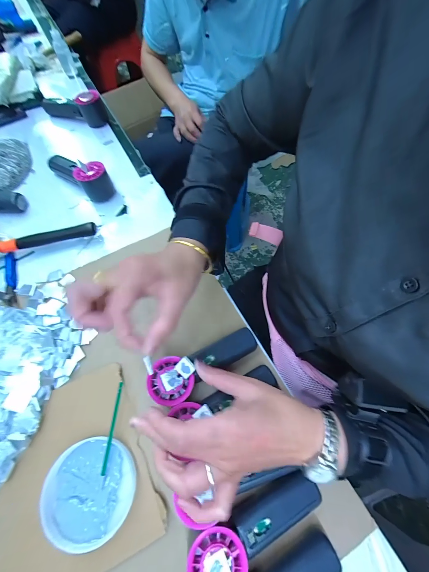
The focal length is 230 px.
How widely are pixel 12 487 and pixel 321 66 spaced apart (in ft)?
1.75

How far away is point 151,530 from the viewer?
0.873ft

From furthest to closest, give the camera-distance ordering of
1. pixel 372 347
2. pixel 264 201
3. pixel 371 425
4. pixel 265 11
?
pixel 264 201, pixel 265 11, pixel 371 425, pixel 372 347

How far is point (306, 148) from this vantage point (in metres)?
0.20

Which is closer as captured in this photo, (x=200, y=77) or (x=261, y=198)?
(x=200, y=77)

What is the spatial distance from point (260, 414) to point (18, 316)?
1.195 ft

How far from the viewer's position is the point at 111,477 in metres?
0.28

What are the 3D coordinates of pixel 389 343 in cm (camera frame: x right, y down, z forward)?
(14.1, 4.6, 18.7)

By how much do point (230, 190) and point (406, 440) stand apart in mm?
343

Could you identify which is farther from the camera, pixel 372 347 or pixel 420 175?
pixel 372 347

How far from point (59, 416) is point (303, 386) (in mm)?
349

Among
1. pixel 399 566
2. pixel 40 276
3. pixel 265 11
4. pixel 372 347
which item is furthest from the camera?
pixel 265 11

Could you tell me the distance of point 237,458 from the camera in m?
0.20

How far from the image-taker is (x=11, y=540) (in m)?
0.26

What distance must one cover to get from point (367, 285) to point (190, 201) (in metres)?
0.21

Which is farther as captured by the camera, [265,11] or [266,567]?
[265,11]

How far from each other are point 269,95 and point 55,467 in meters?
0.49

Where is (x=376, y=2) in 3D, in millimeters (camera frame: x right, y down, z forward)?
(102, -179, 146)

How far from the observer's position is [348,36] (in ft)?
0.53

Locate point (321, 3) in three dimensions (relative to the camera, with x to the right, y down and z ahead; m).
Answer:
(0.082, -0.218, 0.179)

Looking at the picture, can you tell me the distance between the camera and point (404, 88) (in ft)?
0.48

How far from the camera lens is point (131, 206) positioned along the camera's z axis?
1.534 ft

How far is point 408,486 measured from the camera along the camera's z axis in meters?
0.22
